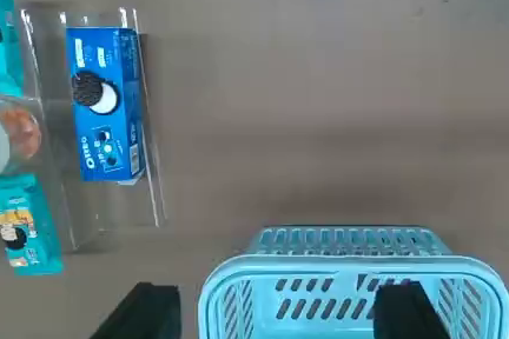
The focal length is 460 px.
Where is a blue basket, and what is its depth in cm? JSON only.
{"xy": [352, 240], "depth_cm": 57.8}
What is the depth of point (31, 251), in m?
0.521
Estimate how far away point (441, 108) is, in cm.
59.2
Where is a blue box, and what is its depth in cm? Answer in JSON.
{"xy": [100, 104], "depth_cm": 51.5}
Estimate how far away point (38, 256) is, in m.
0.524
